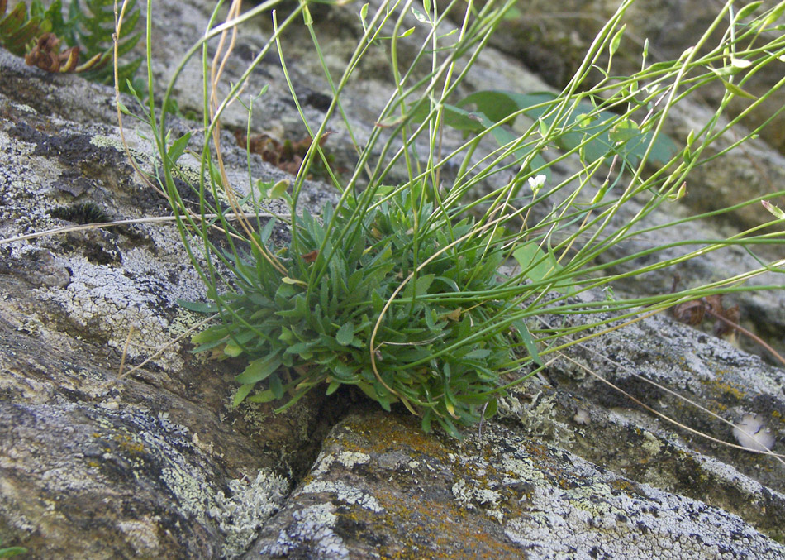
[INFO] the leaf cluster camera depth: 23.0 centimetres
